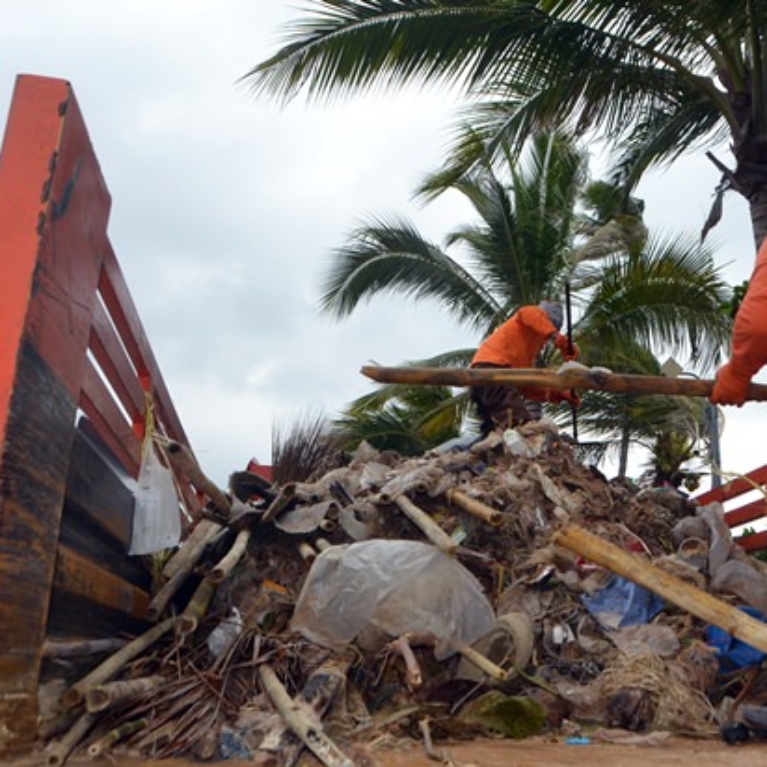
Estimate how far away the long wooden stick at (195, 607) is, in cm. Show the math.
Opposite edges: (214, 579), (179, 635)
Actual span ≈ 23.5 cm
Span in the image = √((214 − 179)² + (635 − 579)²) = 66 px
Focal length ≈ 910 px
Distance from the camera = focal length × actual span / span in the image = 910 × 23.5 / 66 = 324.0 cm
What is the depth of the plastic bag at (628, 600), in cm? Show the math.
Opposite edges: (583, 602), (664, 603)
Actual span ≈ 34.6 cm
Span in the image = √((664 − 583)² + (603 − 602)²) = 81 px
Distance from the camera = focal length × actual span / span in the image = 910 × 34.6 / 81 = 388.7 cm
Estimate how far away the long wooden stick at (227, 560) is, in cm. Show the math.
Opposite edges: (250, 532), (212, 582)
Actual span ≈ 23.2 cm
Span in the image = √((250 − 212)² + (582 − 532)²) = 63 px
Distance from the camera = focal length × actual span / span in the image = 910 × 23.2 / 63 = 335.1 cm
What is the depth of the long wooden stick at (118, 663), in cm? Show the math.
Opposite edges: (75, 698), (176, 616)
Actual span ≈ 38.1 cm
Span in the image = √((176 − 75)² + (698 − 616)²) = 130 px
Distance from the camera = focal length × actual span / span in the image = 910 × 38.1 / 130 = 266.7 cm
